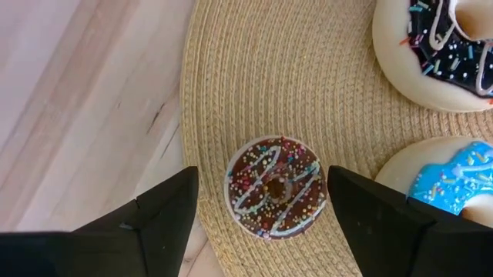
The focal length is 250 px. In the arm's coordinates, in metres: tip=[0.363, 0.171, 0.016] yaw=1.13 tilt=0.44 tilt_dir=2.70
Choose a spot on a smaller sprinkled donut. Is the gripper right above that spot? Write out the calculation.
Smaller sprinkled donut: at (274, 180)
Going straight down, the gripper lands at: (269, 179)
Gap right in the picture ≈ 0.003 m
Gap up in the picture ≈ -0.001 m
Picture right, in the arm's axes = (cos(yaw), sin(yaw)) = (cos(1.13), sin(1.13)) = (0.427, 0.904)
Picture up, in the arm's axes = (-sin(yaw), cos(yaw)) = (-0.904, 0.427)
Move = gap right × picture right + gap up × picture up = 0.003 × (0.427, 0.904) + (-0.001) × (-0.904, 0.427) = (0.002, 0.002) m
Target = tip + move = (0.363, 0.171) + (0.002, 0.002) = (0.365, 0.173) m
Length of the move = √(0.002² + 0.002²) = 0.003 m
Lined up (within 0.02 m)? 0.003 < 0.02, so yes
